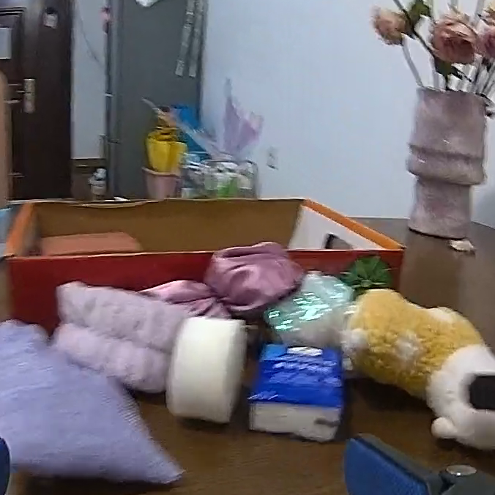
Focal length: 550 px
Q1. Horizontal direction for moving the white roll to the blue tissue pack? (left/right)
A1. Right

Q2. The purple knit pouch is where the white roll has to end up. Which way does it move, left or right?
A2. Left

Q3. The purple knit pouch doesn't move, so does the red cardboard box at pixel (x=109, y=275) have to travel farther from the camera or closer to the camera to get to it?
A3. Closer

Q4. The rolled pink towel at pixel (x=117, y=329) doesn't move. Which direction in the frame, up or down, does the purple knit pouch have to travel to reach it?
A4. Up

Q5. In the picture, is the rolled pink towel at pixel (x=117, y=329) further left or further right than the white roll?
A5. Left

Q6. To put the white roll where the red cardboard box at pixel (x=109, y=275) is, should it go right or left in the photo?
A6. Left

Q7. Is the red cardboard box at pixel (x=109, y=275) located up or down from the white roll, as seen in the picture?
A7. Up

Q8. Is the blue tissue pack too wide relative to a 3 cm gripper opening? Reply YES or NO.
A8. YES

